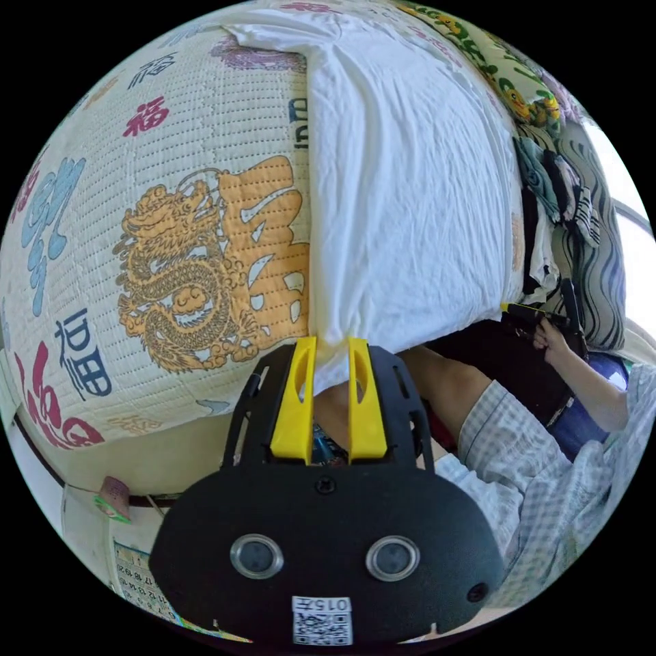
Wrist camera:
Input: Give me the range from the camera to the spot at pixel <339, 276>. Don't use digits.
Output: eighteen centimetres
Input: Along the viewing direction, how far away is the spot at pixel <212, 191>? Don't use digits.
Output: twelve centimetres
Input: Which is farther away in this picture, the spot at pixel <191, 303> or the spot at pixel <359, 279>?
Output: the spot at pixel <359, 279>
